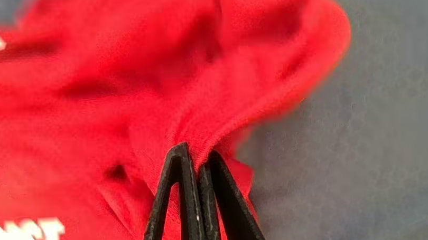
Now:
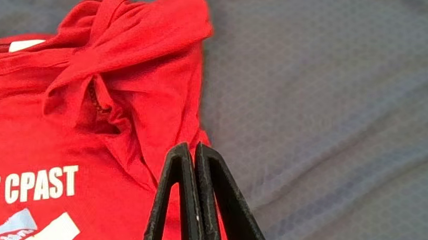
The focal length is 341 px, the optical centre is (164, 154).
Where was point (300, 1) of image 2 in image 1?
out of view
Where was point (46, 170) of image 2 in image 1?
[19, 227]
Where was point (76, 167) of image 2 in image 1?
[61, 224]
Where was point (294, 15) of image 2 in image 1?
[390, 2]
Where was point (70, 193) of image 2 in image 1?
out of view
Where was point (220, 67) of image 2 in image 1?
hidden
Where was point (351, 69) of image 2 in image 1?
out of view
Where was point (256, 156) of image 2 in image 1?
[317, 220]
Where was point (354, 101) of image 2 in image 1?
out of view
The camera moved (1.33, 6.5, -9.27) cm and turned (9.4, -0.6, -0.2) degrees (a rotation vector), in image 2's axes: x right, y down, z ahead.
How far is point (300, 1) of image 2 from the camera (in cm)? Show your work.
Match in image 1: out of view, so can't triangulate
Depth ≈ 27.7 cm
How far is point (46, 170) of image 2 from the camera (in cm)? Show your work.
Match in image 1: (19, 227)
Lens distortion: small
With the camera's turn undone = (19, 227) rotated by (-9.4, 0.6, 0.2) degrees = (16, 287)
Disparity in y = 287 - 170 = 117 px
Pixels from centre = 287 - 154 = 133 px
Depth = (focal length × move down - pixels from centre × move ahead) / disparity = (341 × 6.5 - 133 × (-9.27)) / 117 = (2216.5 - (-1232.91)) / 117 = 3449.41 / 117 = 29.5 cm
